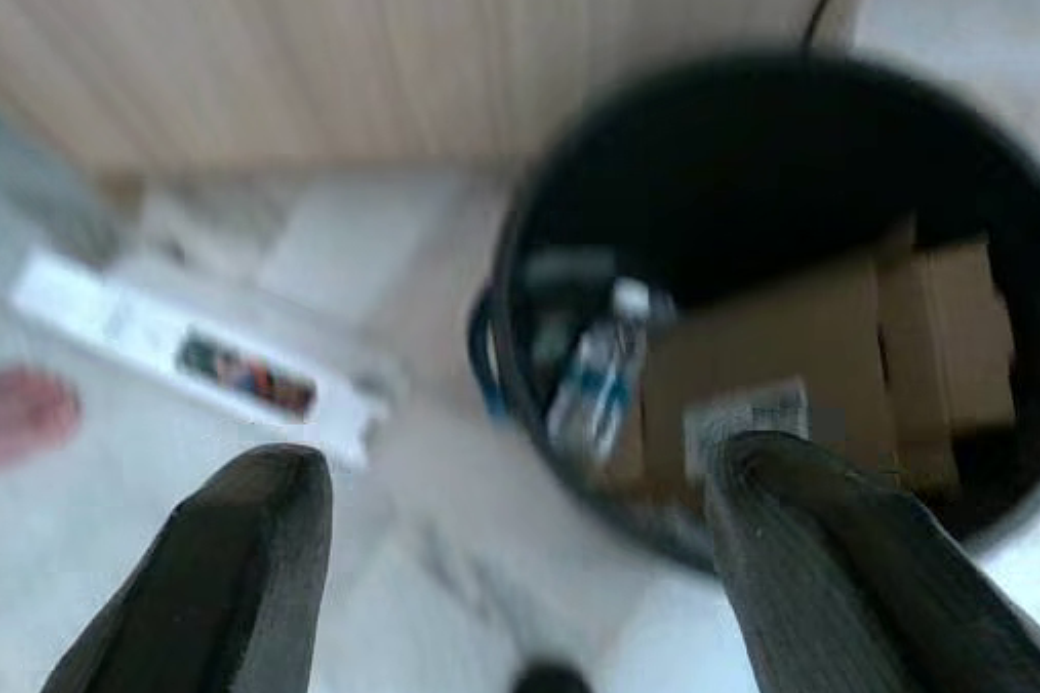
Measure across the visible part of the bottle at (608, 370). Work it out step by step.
True size ≈ 5.3 cm
Opposite edges: (573, 356), (637, 383)
Size in pixels = √((637 − 573)² + (383 − 356)²) = 69 px
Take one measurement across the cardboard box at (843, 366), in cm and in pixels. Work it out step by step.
True size ≈ 23.7 cm
Opposite edges: (643, 380), (1009, 356)
Size in pixels = √((1009 − 643)² + (380 − 356)²) = 367 px
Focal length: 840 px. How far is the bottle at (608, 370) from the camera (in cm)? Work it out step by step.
Distance from the camera = focal length × true size / size in pixels = 840 × 5.3 / 69 = 64.5 cm
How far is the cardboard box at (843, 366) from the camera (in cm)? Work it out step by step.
Distance from the camera = focal length × true size / size in pixels = 840 × 23.7 / 367 = 54.2 cm
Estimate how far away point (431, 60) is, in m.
0.57
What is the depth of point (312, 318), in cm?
74.8
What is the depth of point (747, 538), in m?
0.09
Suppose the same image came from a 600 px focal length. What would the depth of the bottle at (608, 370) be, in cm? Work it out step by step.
Distance from the camera = focal length × true size / size in pixels = 600 × 5.3 / 69 = 46.1 cm
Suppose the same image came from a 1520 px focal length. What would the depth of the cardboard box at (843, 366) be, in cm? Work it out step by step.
Distance from the camera = focal length × true size / size in pixels = 1520 × 23.7 / 367 = 98.2 cm
